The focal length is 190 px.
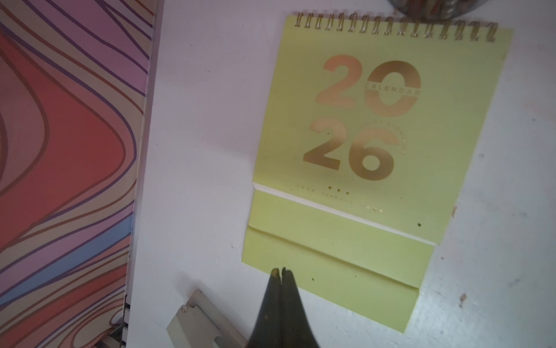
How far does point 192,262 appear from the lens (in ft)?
0.71

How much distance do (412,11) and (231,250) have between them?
24.2cm

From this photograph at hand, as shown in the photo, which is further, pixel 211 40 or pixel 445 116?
pixel 211 40

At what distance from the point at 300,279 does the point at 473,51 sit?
201 millimetres

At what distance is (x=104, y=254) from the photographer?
0.28 metres

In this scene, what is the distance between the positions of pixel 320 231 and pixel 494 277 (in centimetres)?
12.5

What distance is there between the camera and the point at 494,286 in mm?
140

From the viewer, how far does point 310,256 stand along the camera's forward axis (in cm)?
17.2

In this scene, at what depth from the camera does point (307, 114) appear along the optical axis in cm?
15.5

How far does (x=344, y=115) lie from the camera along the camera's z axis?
147 millimetres

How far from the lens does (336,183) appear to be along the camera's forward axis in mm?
152

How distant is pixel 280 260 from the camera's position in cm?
18.1

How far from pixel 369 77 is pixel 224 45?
0.450ft

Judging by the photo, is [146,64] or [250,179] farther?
[146,64]

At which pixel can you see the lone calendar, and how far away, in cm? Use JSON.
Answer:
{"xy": [360, 151], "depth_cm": 14.5}

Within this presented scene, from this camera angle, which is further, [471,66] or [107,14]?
[107,14]

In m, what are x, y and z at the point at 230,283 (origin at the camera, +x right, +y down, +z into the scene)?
(-0.050, 0.109, 0.204)

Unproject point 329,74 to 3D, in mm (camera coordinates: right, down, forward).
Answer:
(39, -69, 149)
